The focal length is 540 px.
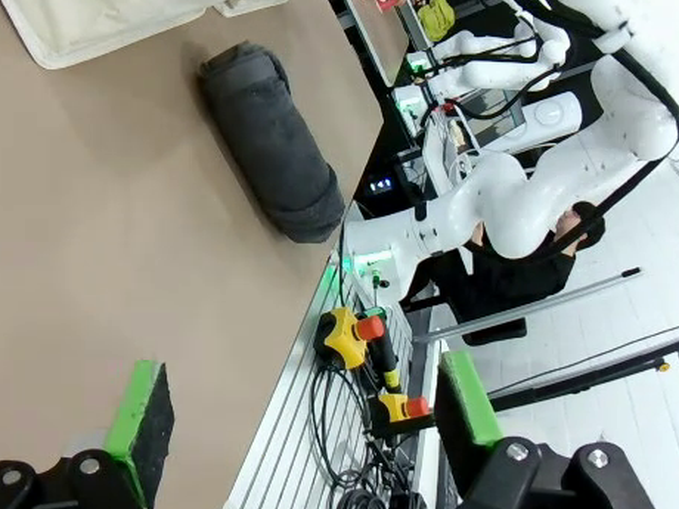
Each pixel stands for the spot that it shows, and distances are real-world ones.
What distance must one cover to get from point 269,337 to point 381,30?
2156 mm

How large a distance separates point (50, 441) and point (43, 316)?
0.07m

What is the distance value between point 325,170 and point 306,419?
1.355ft

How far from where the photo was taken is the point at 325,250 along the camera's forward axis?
2.142 ft

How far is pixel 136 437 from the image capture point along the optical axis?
10.6 centimetres

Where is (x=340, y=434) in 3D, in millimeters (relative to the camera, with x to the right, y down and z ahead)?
(4, 296, 848)

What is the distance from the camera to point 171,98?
440 mm

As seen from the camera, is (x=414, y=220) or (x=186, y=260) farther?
(x=414, y=220)

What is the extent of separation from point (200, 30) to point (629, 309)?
3.22 metres

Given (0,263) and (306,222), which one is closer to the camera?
(0,263)

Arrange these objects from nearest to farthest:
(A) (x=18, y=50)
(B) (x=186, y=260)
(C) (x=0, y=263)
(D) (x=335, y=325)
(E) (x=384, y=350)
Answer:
(C) (x=0, y=263), (A) (x=18, y=50), (B) (x=186, y=260), (D) (x=335, y=325), (E) (x=384, y=350)

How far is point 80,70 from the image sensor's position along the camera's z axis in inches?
13.40

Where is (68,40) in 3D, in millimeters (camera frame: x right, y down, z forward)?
(-178, -141, 302)

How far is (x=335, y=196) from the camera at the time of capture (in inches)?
20.82

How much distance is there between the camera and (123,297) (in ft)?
1.08

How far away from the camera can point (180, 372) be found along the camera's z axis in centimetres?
35.9

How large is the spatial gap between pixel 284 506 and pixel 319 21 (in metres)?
0.83

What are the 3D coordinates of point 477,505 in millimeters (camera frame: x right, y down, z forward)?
(26, 45, 88)

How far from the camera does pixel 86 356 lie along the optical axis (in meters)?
0.29

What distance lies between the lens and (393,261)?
3.578ft

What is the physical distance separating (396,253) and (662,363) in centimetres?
56.0

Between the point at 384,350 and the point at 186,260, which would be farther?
the point at 384,350

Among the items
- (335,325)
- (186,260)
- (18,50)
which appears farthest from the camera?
(335,325)
